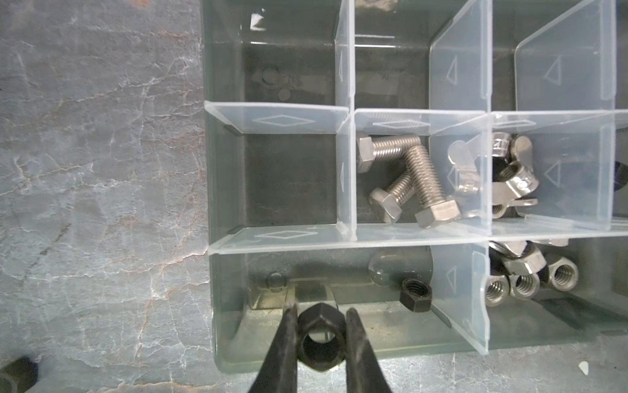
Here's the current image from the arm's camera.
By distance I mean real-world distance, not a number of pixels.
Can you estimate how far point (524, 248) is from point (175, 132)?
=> 26.7 centimetres
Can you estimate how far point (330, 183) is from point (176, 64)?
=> 13.7 centimetres
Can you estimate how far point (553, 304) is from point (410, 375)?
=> 12.0 centimetres
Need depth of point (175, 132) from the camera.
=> 15.8 centimetres
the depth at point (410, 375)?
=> 17.8 centimetres
